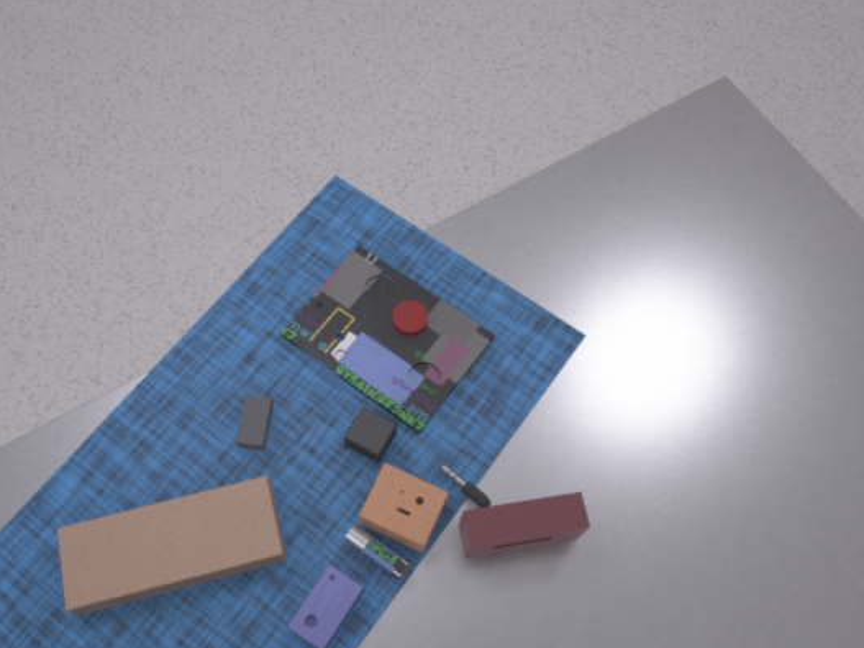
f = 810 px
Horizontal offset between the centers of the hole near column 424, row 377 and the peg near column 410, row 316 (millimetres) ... 68
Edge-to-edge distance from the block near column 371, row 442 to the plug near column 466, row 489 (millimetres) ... 56
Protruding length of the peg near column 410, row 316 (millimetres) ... 10
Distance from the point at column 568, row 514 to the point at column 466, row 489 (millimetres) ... 105
